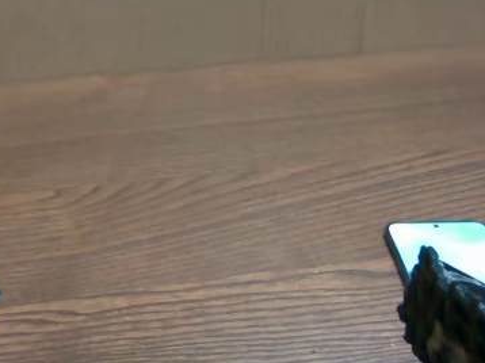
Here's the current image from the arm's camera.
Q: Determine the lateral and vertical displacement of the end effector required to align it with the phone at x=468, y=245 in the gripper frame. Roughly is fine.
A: 19 cm to the right and 14 cm down.
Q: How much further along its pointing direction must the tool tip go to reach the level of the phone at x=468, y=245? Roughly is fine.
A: 17 cm.
